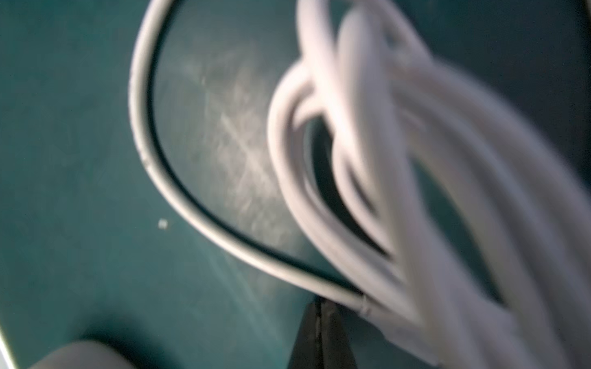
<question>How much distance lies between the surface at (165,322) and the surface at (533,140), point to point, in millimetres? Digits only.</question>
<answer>142</answer>
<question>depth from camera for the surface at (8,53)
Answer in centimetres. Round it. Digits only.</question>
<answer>11</answer>
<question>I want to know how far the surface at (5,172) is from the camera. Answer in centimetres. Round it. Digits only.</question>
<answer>12</answer>
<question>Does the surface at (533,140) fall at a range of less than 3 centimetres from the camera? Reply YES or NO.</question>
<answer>NO</answer>
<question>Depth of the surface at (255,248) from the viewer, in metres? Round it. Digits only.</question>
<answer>0.10</answer>
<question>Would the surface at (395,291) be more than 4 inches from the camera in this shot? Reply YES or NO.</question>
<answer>NO</answer>
